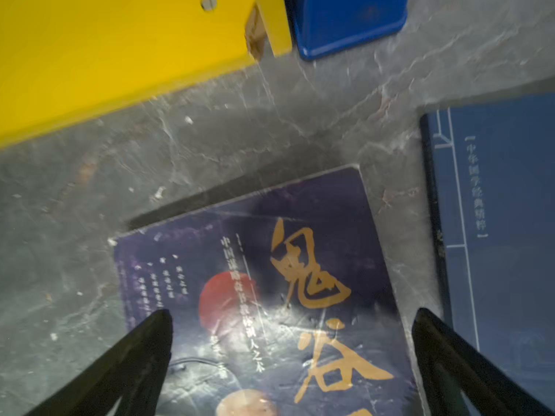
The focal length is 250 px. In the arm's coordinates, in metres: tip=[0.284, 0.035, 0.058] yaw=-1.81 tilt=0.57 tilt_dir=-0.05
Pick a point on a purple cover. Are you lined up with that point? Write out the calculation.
Purple cover: at (265, 270)
Going straight down, the gripper lands at: (301, 303)
Gap right in the image ≈ -0.019 m
Gap up in the image ≈ 0.015 m
Image right, in the arm's axes = (cos(yaw), sin(yaw)) = (cos(-1.81), sin(-1.81)) = (-0.237, -0.972)
Image up, in the arm's axes = (-sin(yaw), cos(yaw)) = (0.972, -0.237)
Move = gap right × image right + gap up × image up = -0.019 × (-0.237, -0.972) + 0.015 × (0.972, -0.237) = (0.019, 0.015) m
Goal = tip + move = (0.284, 0.035) + (0.019, 0.015) = (0.303, 0.050) m
Distance to move = √(0.019² + 0.015²) = 0.024 m
Lined up (within 0.02 m)? 0.024 ≥ 0.02, so no
